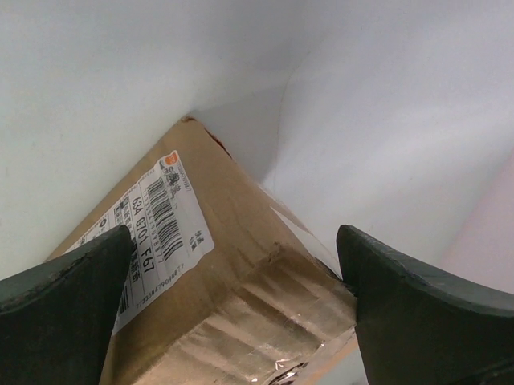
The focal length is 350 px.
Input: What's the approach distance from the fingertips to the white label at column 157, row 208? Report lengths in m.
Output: 0.009
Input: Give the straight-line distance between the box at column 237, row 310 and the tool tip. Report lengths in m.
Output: 0.050
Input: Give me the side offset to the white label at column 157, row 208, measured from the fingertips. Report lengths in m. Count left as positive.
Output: 0.033
